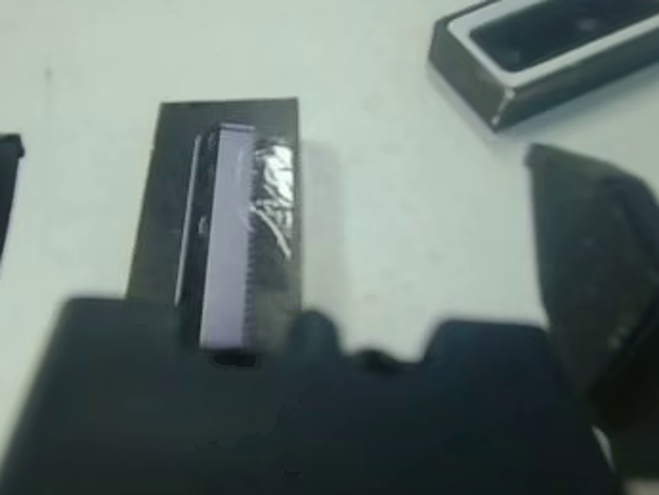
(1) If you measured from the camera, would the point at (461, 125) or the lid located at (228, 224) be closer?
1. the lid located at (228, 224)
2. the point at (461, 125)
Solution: 1
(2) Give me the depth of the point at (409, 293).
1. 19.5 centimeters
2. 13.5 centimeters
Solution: 1
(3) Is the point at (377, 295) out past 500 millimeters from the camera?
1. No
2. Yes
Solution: 1
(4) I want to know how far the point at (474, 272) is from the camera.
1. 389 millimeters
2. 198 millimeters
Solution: 2
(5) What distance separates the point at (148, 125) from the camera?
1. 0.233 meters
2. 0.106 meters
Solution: 1
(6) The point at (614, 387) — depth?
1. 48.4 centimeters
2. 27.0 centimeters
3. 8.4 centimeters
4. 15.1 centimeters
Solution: 3
